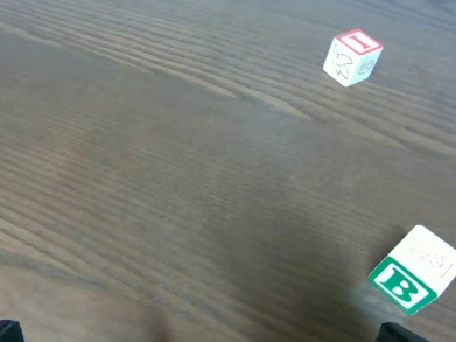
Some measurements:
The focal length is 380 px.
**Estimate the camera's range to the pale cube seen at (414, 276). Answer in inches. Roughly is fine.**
About 7 in from the camera.

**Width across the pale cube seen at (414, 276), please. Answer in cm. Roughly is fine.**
Roughly 4 cm.

